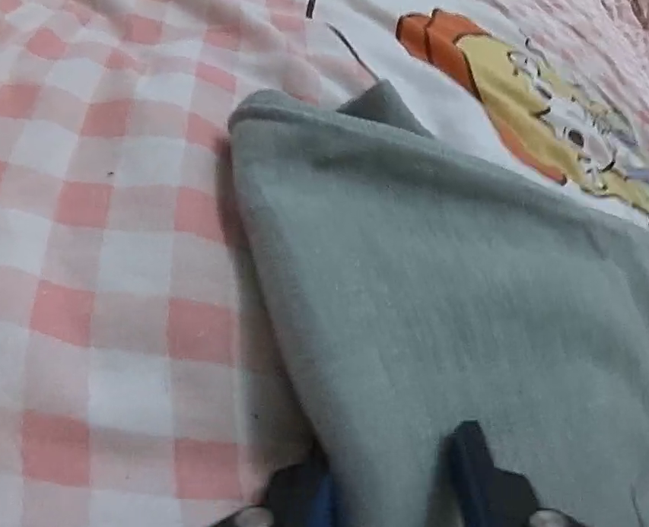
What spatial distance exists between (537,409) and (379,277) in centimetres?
6.6

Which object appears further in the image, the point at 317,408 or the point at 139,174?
the point at 139,174

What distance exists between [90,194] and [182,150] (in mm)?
34

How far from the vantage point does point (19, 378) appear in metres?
0.09

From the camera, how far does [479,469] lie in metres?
0.09

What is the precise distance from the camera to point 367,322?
0.12 meters

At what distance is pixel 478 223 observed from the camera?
155 millimetres

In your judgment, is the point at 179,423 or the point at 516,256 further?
the point at 516,256

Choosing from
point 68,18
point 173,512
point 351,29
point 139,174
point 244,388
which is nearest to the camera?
point 173,512

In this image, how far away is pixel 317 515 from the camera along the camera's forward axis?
0.258ft

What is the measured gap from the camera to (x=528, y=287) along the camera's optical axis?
14.8 cm

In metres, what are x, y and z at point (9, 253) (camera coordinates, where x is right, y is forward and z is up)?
(-0.086, 0.106, 0.005)

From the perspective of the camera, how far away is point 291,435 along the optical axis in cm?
11.2

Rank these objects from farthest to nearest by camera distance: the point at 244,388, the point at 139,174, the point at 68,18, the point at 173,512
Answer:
the point at 68,18 → the point at 139,174 → the point at 244,388 → the point at 173,512

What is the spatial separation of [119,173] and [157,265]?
0.04 m

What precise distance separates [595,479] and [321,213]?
4.98 inches

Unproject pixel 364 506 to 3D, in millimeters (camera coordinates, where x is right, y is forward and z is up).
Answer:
(8, 94, -54)

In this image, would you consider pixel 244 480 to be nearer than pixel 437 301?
Yes

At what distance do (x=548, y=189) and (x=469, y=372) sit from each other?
0.310ft

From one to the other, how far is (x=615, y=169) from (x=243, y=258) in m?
0.30

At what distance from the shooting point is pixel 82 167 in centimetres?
12.9

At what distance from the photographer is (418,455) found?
4.11 inches

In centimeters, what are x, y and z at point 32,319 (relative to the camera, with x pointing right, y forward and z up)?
(-7.4, 10.1, -1.2)
